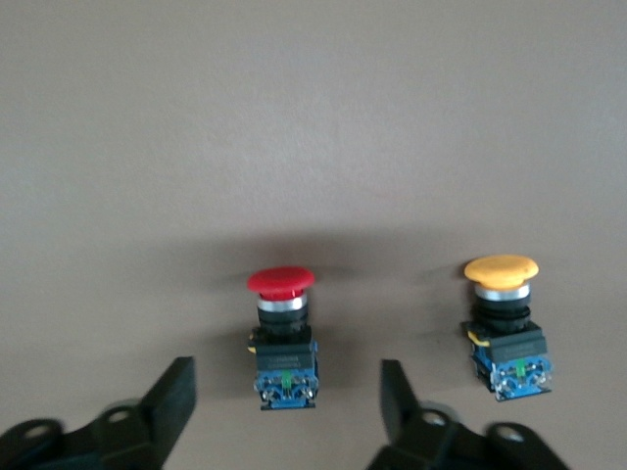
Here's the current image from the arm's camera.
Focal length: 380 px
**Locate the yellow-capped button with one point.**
503,323

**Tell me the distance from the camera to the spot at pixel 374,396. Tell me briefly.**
24.7 cm.

